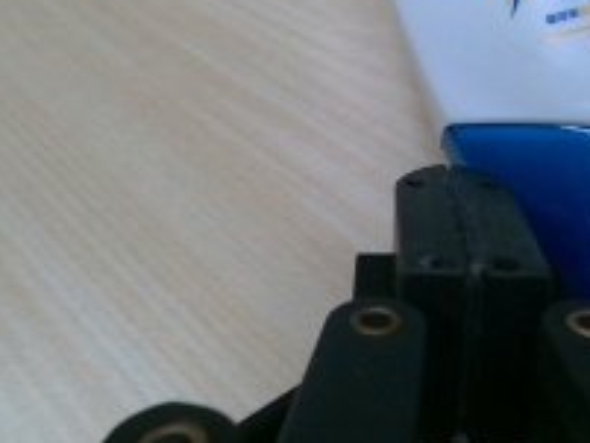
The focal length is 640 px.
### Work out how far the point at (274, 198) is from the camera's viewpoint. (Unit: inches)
It's 5.5 in away.

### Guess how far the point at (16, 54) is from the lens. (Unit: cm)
17.7 cm.

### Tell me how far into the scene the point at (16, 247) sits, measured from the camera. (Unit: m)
Roughly 0.152 m.

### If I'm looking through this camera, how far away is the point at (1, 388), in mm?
Roughly 139 mm from the viewpoint.

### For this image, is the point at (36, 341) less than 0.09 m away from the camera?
No.

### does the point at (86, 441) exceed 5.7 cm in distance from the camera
Yes.

